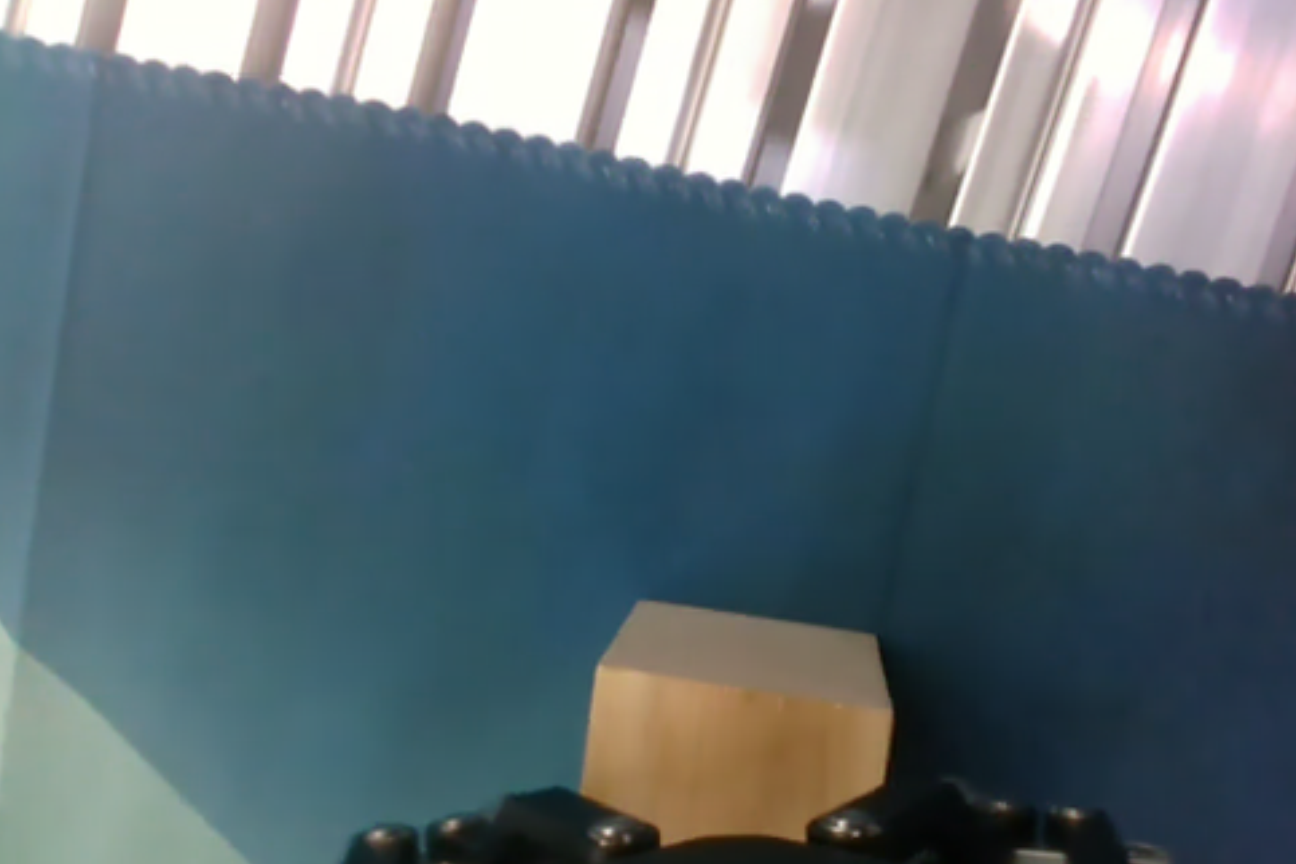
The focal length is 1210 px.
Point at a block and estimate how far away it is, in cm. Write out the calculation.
Pixel: (741, 715)
Endpoints: (590, 711), (885, 754)
Span in pixels = sqrt((885 - 590)**2 + (754 - 711)**2) = 298 px
True span ~ 5.9 cm
Distance = focal length * true span / span in pixels = 1210 * 5.9 / 298 = 24.0 cm
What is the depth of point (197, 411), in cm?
29.9
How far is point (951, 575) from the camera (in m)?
0.29
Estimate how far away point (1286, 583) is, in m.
0.29
